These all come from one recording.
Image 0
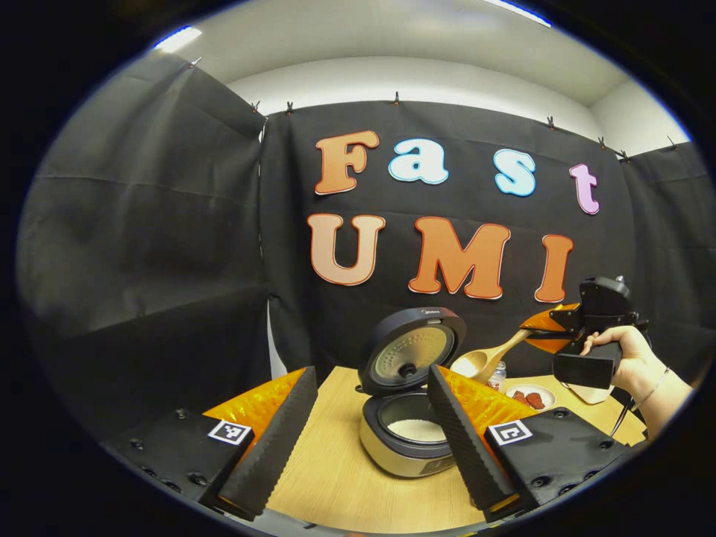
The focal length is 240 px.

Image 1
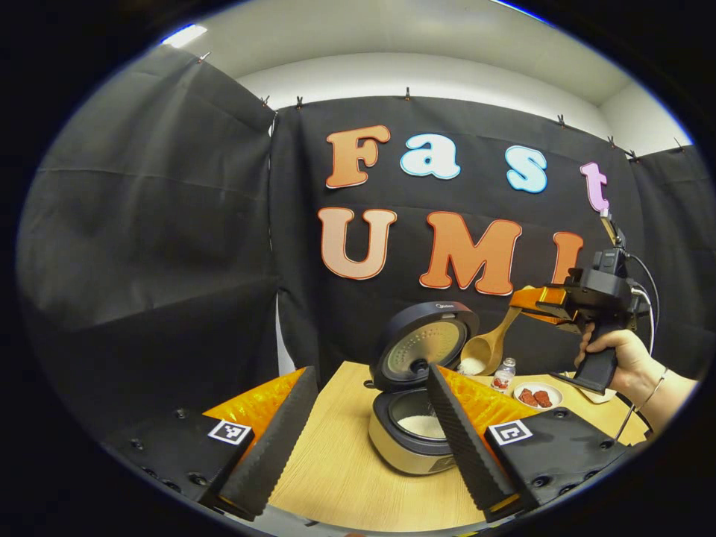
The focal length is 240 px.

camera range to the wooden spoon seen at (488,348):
34.1 cm
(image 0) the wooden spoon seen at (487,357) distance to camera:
32.6 cm
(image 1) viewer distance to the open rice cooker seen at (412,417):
49.1 cm
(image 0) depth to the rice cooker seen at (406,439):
31.9 cm
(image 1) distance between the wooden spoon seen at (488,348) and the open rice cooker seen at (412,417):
33.1 cm
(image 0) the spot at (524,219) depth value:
74.6 cm
